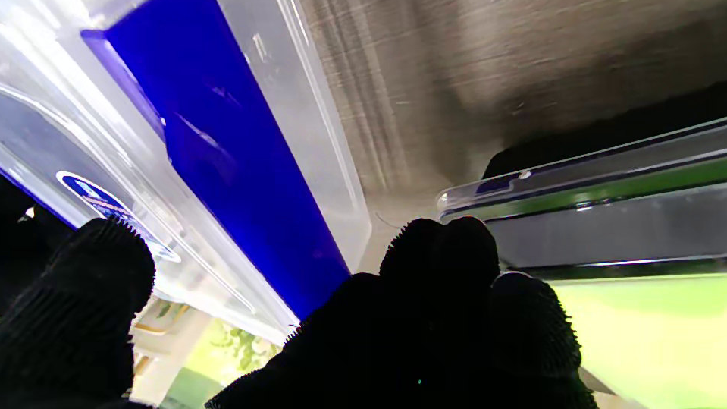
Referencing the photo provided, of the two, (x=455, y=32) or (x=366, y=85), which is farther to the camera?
(x=366, y=85)

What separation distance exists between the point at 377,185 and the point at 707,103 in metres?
0.13

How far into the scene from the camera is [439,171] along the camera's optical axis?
19.7 centimetres

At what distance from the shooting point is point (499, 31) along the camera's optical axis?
0.13m

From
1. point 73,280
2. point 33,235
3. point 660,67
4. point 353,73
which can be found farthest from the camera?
point 33,235

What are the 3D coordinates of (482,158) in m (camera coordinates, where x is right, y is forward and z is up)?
(0.049, 0.180, 0.019)

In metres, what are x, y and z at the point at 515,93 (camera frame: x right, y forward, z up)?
(0.050, 0.146, 0.037)

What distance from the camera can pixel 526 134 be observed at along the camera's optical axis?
0.526 ft

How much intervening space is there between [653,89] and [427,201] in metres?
0.11

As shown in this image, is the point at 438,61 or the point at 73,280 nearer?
the point at 73,280

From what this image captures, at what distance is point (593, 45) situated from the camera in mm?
123

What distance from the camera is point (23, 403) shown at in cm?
6.3

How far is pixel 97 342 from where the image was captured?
7.8 centimetres

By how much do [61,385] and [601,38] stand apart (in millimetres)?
152

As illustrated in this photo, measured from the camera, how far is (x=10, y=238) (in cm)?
19.5

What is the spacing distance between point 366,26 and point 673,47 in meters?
0.09

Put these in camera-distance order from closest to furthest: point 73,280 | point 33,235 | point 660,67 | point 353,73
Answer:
point 73,280 < point 660,67 < point 353,73 < point 33,235

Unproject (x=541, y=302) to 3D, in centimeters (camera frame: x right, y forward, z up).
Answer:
(4.2, 10.6, -2.3)

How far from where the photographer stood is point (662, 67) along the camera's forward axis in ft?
0.40

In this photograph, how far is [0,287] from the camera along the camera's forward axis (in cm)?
18.3

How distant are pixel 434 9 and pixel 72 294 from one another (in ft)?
0.40

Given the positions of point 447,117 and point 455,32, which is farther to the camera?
point 447,117
